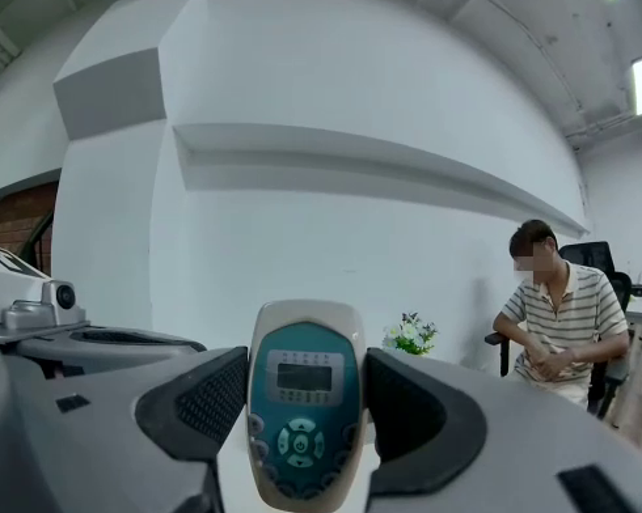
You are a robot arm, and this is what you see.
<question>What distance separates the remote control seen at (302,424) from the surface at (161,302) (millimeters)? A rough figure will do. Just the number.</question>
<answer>554</answer>
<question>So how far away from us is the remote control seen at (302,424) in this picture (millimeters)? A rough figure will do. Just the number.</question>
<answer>70</answer>
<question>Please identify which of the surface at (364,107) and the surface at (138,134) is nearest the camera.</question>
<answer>surface at (138,134)</answer>
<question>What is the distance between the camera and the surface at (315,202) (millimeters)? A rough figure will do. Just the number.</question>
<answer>706</answer>
